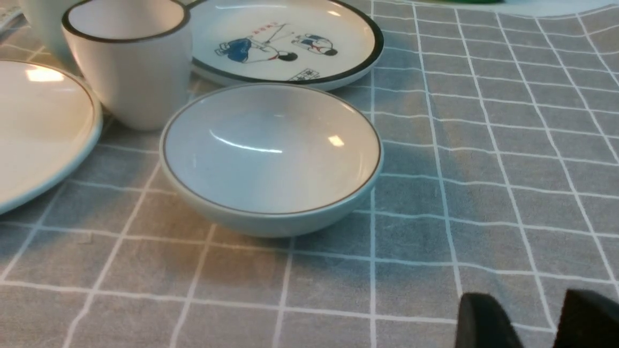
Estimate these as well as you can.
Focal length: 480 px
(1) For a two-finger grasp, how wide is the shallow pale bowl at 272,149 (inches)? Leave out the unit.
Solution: 4.7
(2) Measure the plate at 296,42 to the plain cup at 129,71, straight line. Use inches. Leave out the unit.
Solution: 7.2
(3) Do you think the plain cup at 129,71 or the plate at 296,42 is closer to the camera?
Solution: plain cup
